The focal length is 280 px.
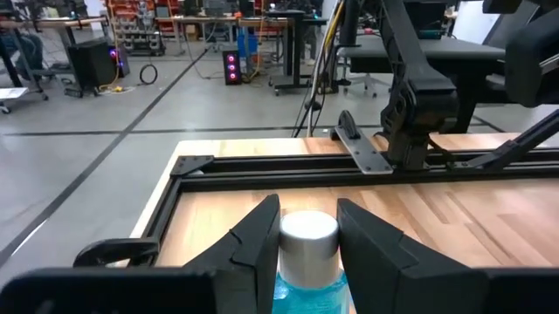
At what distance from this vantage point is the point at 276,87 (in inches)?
138.17

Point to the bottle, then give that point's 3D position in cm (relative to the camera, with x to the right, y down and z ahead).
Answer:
(307, 261), at (0.8, 3.4, 9.4)

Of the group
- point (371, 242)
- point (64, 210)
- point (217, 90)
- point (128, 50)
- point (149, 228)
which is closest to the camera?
point (371, 242)

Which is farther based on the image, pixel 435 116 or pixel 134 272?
pixel 435 116

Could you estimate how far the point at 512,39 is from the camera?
18.5cm

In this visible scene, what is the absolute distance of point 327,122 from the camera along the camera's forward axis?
2751 mm

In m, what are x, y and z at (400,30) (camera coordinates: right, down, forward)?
(0.189, -0.207, 0.448)

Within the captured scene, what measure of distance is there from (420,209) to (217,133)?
7.729 feet

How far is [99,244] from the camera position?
11.13 inches

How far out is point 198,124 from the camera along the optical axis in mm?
2773

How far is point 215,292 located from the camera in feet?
0.12

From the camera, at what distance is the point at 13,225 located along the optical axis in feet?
5.08

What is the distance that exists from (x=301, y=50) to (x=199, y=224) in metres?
3.44

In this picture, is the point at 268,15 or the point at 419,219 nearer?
the point at 419,219

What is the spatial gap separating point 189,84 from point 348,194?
3.92 meters

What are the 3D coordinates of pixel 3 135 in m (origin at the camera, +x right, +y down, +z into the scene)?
(-2.493, -0.217, 2.512)

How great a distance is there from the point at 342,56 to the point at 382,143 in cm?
30.6

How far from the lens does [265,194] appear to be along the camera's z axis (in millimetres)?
426
